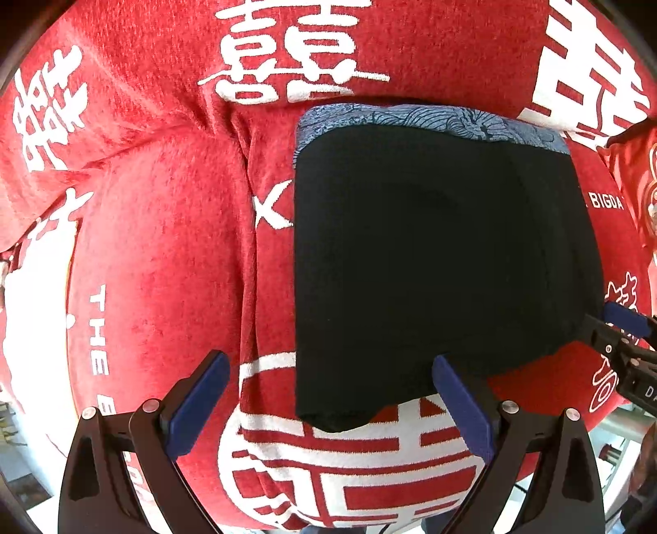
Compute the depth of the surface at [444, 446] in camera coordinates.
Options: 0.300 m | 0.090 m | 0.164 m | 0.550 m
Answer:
0.164 m
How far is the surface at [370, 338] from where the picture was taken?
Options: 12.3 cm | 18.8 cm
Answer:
12.3 cm
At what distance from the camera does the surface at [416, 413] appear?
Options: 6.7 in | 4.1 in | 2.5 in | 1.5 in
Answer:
6.7 in
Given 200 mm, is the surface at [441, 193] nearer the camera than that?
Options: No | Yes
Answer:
Yes
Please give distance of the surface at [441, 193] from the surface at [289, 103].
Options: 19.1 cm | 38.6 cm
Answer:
19.1 cm
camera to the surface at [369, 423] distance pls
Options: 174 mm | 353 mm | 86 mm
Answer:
174 mm
